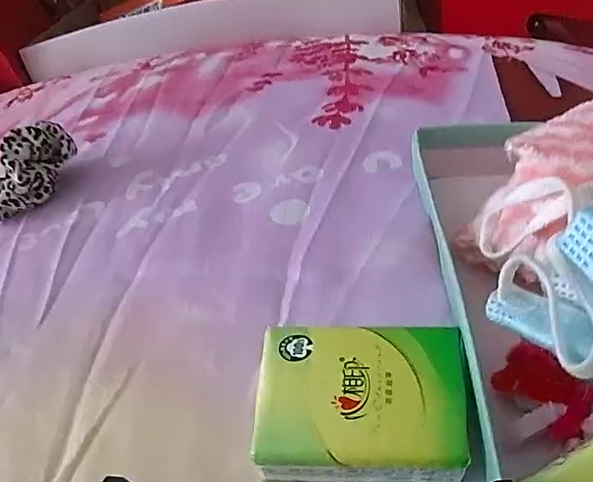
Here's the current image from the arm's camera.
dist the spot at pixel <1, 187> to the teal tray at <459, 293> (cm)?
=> 25.7 cm
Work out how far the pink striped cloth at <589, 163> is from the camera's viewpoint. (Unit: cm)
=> 16.0 cm
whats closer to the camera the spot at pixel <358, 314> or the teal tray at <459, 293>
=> the teal tray at <459, 293>
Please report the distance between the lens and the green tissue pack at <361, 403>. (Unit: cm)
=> 13.7 cm
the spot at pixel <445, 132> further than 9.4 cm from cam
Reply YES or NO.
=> YES
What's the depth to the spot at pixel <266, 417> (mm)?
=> 140 mm
